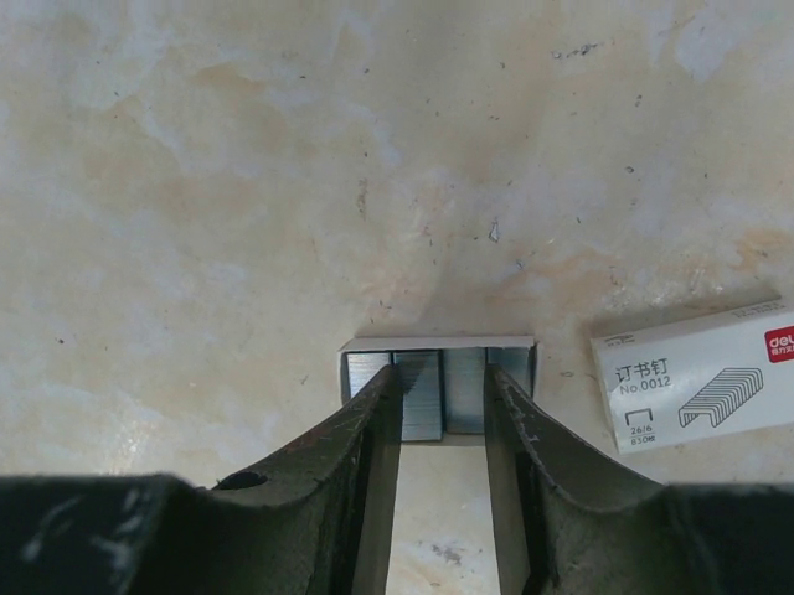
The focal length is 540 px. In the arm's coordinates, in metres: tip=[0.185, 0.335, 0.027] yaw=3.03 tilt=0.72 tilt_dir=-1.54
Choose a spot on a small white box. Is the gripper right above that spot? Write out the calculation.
Small white box: at (713, 374)
Going straight down, the gripper lands at: (444, 371)
Error right in the image ~ 0.071 m
Error up in the image ~ 0.004 m
Image right, in the arm's axes = (cos(yaw), sin(yaw)) = (cos(3.03), sin(3.03)) = (-0.994, 0.111)
Image up, in the arm's axes = (-sin(yaw), cos(yaw)) = (-0.111, -0.994)
Move = error right * image right + error up * image up = 0.071 * (-0.994, 0.111) + 0.004 * (-0.111, -0.994) = (-0.071, 0.004) m
Goal = tip + move = (0.185, 0.335) + (-0.071, 0.004) = (0.114, 0.339) m
Distance to move = sqrt((-0.071)**2 + 0.004**2) = 0.071 m
Lined up (within 0.02 m)? 0.071 >= 0.02, so no
